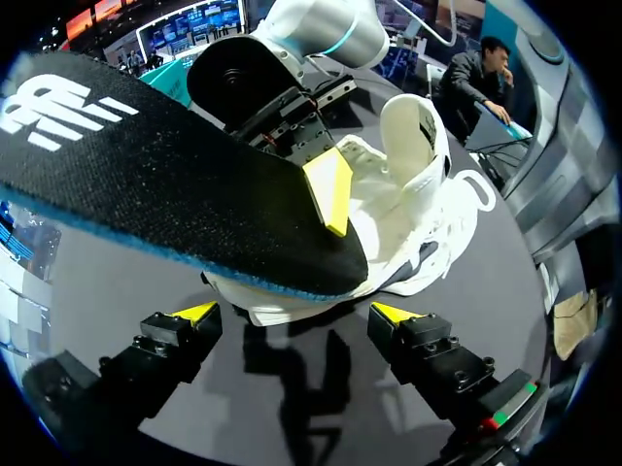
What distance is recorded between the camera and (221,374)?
15.0cm

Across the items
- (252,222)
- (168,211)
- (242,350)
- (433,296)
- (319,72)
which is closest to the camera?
(168,211)

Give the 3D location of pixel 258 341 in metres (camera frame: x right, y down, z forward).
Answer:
(-0.044, 0.102, 0.170)

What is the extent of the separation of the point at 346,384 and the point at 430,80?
6.051 ft

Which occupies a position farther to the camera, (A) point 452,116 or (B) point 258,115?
(A) point 452,116

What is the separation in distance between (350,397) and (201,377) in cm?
14.4

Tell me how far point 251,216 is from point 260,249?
11 millimetres

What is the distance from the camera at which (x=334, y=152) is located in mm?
98

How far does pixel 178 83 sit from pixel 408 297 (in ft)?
1.964

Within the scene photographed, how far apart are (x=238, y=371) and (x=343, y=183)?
0.183m

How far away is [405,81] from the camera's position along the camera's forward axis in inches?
67.24

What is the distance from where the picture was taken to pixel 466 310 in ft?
0.571

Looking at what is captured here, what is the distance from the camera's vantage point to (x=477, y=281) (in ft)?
0.624

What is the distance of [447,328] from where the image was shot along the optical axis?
6.3cm

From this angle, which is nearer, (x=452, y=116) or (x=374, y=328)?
(x=374, y=328)

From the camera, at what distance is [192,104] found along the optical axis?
409 mm

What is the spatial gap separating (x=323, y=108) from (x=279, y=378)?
0.747ft

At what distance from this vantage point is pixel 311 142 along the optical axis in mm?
107

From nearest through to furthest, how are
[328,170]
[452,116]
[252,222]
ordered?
1. [252,222]
2. [328,170]
3. [452,116]

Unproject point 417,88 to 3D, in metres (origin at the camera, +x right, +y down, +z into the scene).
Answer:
(1.168, -1.493, 1.507)

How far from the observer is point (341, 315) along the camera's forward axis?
0.598 feet

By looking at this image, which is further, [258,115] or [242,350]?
[242,350]

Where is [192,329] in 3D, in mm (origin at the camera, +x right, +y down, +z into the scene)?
(-45, 39, 67)
